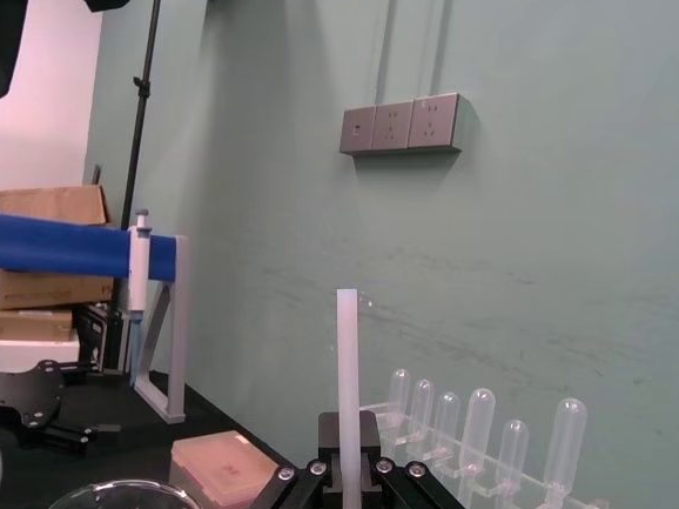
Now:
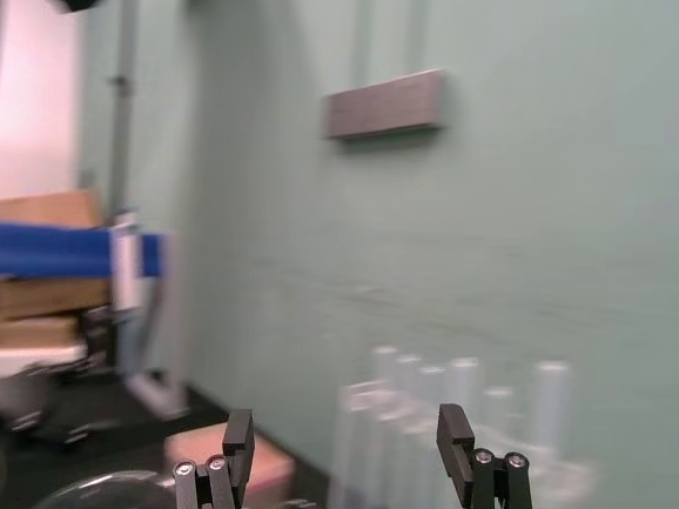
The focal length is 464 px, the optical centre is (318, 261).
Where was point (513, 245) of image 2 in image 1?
[523, 272]
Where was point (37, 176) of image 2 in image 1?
[46, 169]
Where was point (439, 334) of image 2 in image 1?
[444, 355]
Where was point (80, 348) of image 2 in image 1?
[75, 344]
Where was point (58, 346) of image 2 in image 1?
[56, 339]
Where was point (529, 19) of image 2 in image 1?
[551, 51]
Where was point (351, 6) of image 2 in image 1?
[375, 25]
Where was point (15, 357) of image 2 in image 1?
[13, 347]
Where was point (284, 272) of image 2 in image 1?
[290, 282]
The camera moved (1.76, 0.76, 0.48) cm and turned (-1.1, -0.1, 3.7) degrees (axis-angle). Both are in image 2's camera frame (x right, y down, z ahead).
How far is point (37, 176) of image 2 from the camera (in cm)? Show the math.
In image 1: (46, 169)
Lens distortion: small
Without the rotation = (46, 169) rotated by (1.1, 0.1, -3.7) degrees = (40, 178)
Shift in x = 40 - 37 = 3 px, too small to triangulate
Depth: about 233.0 cm
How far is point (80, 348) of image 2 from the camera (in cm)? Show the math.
In image 1: (75, 344)
Lens distortion: small
Without the rotation = (75, 344) rotated by (1.1, 0.1, -3.7) degrees = (82, 350)
Shift in x = 82 - 80 = 2 px, too small to triangulate
Depth: about 173.4 cm
